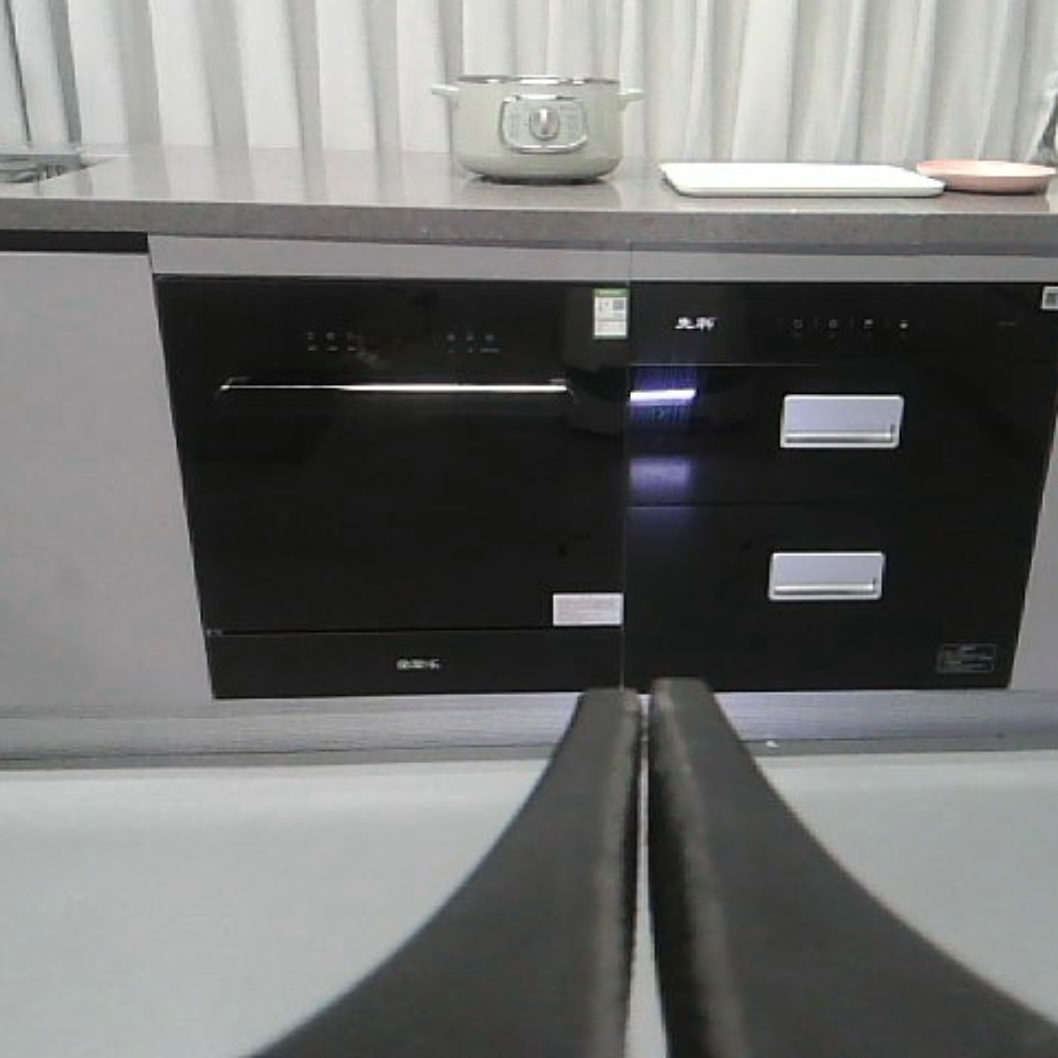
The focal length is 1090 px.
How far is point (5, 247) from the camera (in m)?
1.313
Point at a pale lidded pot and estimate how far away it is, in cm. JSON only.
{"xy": [534, 124], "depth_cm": 146.9}
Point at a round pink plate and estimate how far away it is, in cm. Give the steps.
Position in the image: (986, 175)
Edges: (919, 174), (1052, 179)
Apparent span = sqrt((1052 - 919)**2 + (179 - 174)**2) = 133 px
Actual span ~ 17.9 cm
Distance from the camera = focal length * actual span / apparent span = 1090 * 17.9 / 133 = 146.7 cm
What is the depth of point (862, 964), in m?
0.068
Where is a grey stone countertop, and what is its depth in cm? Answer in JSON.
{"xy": [289, 210], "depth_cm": 131.6}
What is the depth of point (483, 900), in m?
0.066
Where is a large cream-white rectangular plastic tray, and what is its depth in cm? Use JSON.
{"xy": [799, 179], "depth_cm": 156.4}
